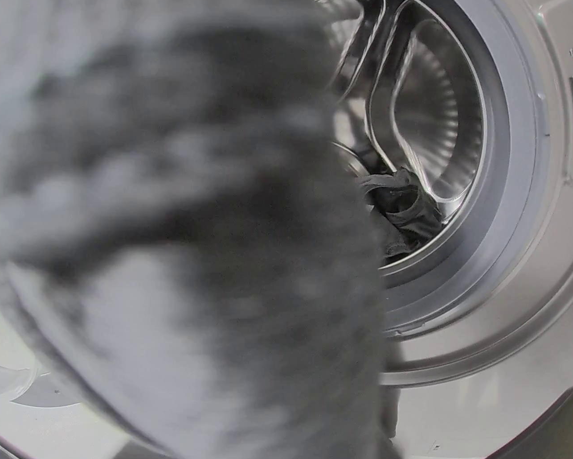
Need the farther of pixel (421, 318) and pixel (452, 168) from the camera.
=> pixel (452, 168)
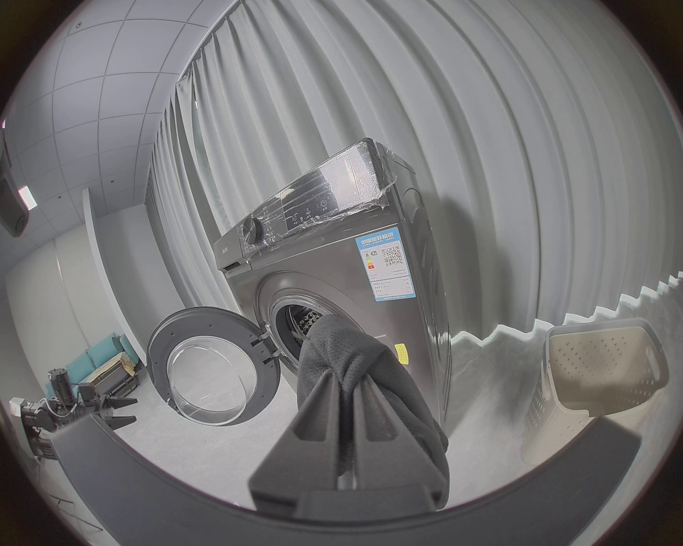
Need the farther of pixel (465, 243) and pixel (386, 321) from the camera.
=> pixel (465, 243)
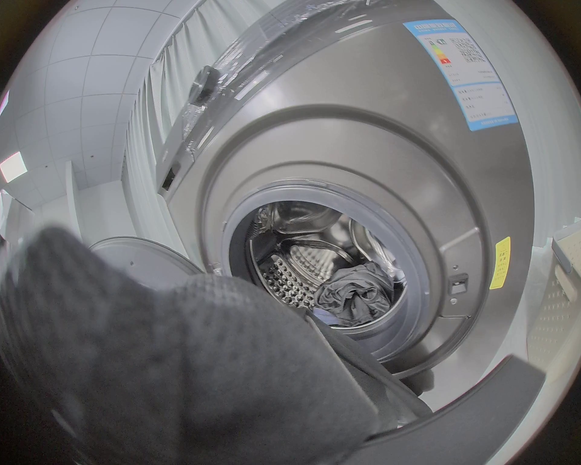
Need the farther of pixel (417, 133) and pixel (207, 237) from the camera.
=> pixel (207, 237)
